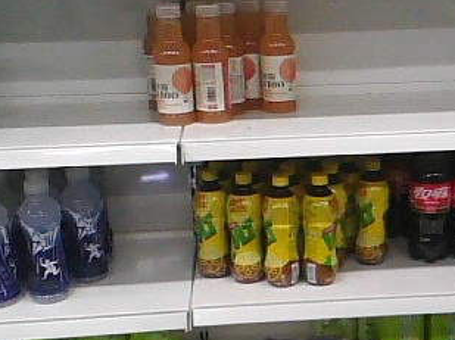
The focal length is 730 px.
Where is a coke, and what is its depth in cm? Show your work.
Pixel: (429, 187)
Endpoints: (409, 206), (449, 207)
Size in the image = √((449 - 409)² + (207 - 206)²) = 40 px
Physical size ≈ 7.4 cm
Depth = focal length · physical size / size in the image = 730 · 7.4 / 40 = 135.1 cm
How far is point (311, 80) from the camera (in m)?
1.482
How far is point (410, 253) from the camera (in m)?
1.429
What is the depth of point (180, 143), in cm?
114.8
